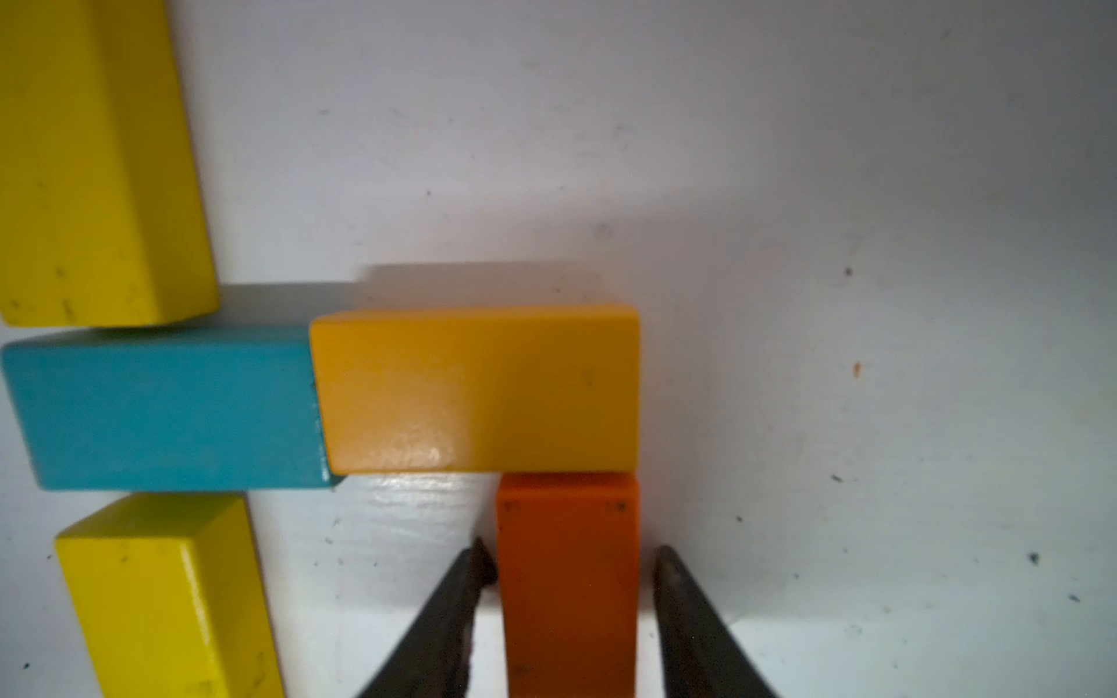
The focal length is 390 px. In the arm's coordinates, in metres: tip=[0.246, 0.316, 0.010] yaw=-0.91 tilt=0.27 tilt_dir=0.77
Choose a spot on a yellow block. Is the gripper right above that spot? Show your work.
Yellow block: pixel (106, 260)
Going straight down, the gripper lands at: (558, 569)
Gap right in the image: about -0.078 m
Gap up in the image: about 0.068 m
Image right, in the arm's axes = (cos(yaw), sin(yaw)) = (cos(-0.91), sin(-0.91)) = (0.614, -0.790)
Image up, in the arm's axes = (-sin(yaw), cos(yaw)) = (0.790, 0.614)
Move = gap right * image right + gap up * image up = -0.078 * (0.614, -0.790) + 0.068 * (0.790, 0.614) = (0.006, 0.103) m
New position = tip + move = (0.246, 0.316) + (0.006, 0.103) = (0.252, 0.419) m
Length of the move = sqrt(0.006^2 + 0.103^2) = 0.103 m
Lined up (within 0.02 m)? 0.103 >= 0.02, so no
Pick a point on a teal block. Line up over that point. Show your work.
Teal block: pixel (184, 408)
Going straight down, the gripper lands at: (558, 569)
Gap right in the image: about -0.071 m
Gap up in the image: about 0.042 m
Image right, in the arm's axes = (cos(yaw), sin(yaw)) = (cos(-0.91), sin(-0.91)) = (0.614, -0.790)
Image up, in the arm's axes = (-sin(yaw), cos(yaw)) = (0.790, 0.614)
Move = gap right * image right + gap up * image up = -0.071 * (0.614, -0.790) + 0.042 * (0.790, 0.614) = (-0.010, 0.082) m
New position = tip + move = (0.246, 0.316) + (-0.010, 0.082) = (0.236, 0.398) m
Length of the move = sqrt((-0.010)^2 + 0.082^2) = 0.083 m
Lined up already (within 0.02 m)? 0.083 >= 0.02, so no
